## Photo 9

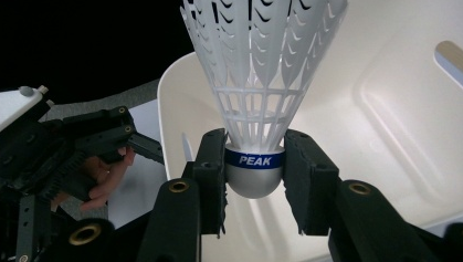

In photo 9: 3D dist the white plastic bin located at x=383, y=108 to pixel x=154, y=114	31.6 cm
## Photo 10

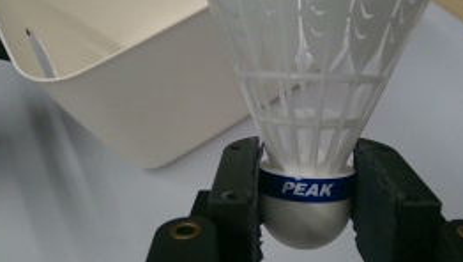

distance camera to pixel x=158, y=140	31.4 cm
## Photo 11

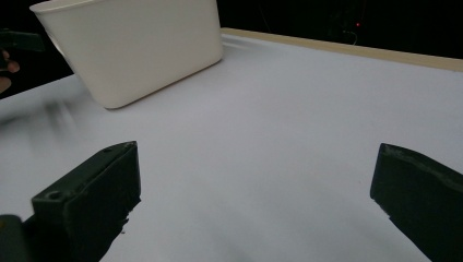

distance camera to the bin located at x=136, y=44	33.4 cm
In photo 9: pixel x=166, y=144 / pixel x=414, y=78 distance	27.0 cm
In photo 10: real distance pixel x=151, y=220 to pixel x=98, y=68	15.2 cm
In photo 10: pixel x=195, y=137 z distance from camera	33.5 cm
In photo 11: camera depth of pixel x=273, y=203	19.3 cm
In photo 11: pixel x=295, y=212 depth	18.4 cm
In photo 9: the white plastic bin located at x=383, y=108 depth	30.0 cm
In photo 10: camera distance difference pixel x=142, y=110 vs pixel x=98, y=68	4.5 cm
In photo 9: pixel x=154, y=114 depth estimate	36.5 cm
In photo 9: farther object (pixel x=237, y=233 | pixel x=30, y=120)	Pixel x=237, y=233
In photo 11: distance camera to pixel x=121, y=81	34.4 cm
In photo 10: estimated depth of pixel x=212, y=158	35.1 cm
